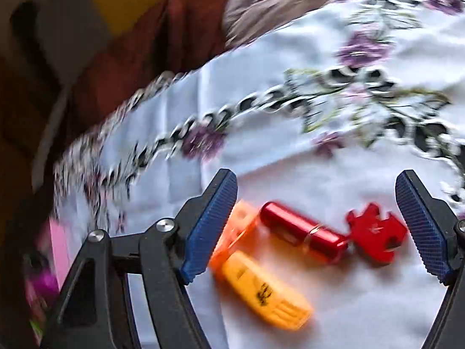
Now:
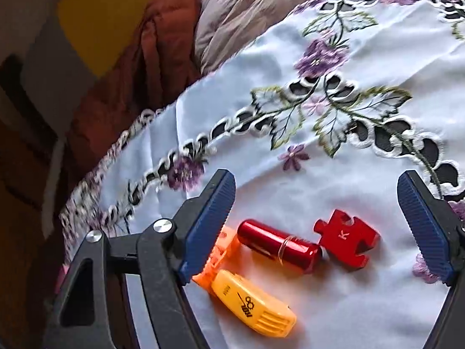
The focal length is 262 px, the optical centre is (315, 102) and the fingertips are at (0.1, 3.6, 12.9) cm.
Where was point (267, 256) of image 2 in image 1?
[290, 243]
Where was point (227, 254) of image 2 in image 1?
[245, 235]
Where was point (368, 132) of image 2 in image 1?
[405, 129]
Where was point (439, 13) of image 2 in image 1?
out of view
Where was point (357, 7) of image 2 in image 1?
[402, 8]
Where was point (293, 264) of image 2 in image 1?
[319, 254]
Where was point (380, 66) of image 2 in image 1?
[423, 68]
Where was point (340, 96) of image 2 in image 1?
[380, 90]
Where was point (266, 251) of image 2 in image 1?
[291, 237]
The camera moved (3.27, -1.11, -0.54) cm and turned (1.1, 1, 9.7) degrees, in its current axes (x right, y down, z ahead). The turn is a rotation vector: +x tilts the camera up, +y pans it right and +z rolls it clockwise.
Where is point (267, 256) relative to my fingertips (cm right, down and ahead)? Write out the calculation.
Match in image 1: (290, 243)
Lens distortion: too large to triangulate
Depth ≈ 16.9 cm
Right of the camera ≈ -3.6 cm
Down from the camera ≈ 11.5 cm
Offset = (right, down, depth) - fingertips = (-3.6, 11.5, 16.9) - (0.1, 3.6, 12.9) = (-3.7, 7.9, 4.0) cm
If I closed now, would that point be between the fingertips? no
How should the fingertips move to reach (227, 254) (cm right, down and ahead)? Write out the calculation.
Match in image 1: (245, 235)
Lens distortion: too large to triangulate
Depth ≈ 18.2 cm
Right of the camera ≈ -7.3 cm
Down from the camera ≈ 12.7 cm
Offset = (right, down, depth) - fingertips = (-7.3, 12.7, 18.2) - (0.1, 3.6, 12.9) = (-7.4, 9.1, 5.3) cm
If I closed now, would that point be between the fingertips? no
